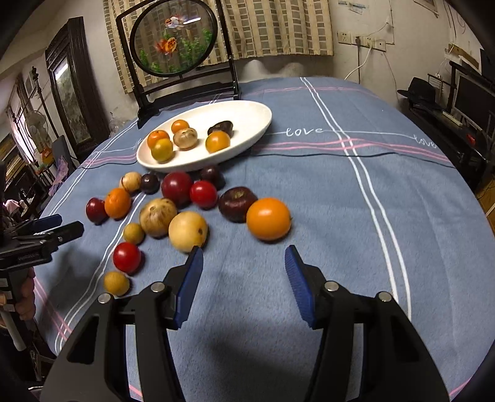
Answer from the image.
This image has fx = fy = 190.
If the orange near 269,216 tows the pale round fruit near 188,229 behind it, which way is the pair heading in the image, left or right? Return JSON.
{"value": "right"}
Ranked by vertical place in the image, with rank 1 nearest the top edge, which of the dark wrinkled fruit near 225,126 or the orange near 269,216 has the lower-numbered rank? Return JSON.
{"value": "the dark wrinkled fruit"}
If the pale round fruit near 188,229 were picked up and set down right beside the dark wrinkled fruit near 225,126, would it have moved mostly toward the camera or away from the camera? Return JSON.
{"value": "away from the camera"}
